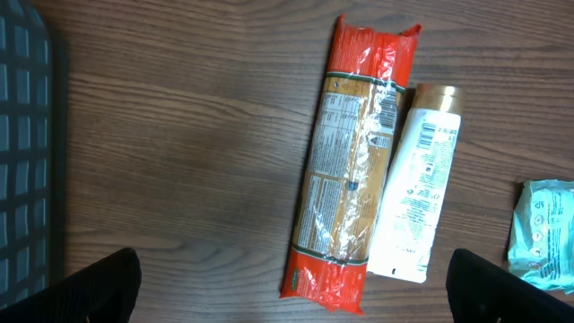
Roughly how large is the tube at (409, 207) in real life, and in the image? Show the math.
Physical size ≈ 21.0 cm
Edge pixels: (394, 277), (438, 85)
Size in the image = √((438 − 394)² + (277 − 85)²) = 197 px
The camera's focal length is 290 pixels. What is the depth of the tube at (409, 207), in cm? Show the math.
Depth = focal length × physical size / size in the image = 290 × 21.0 / 197 = 30.9 cm
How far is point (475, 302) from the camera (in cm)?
8.1
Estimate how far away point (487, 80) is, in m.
0.324
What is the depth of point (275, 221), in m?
0.326
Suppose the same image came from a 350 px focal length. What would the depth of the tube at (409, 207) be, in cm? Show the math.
Depth = focal length × physical size / size in the image = 350 × 21.0 / 197 = 37.3 cm
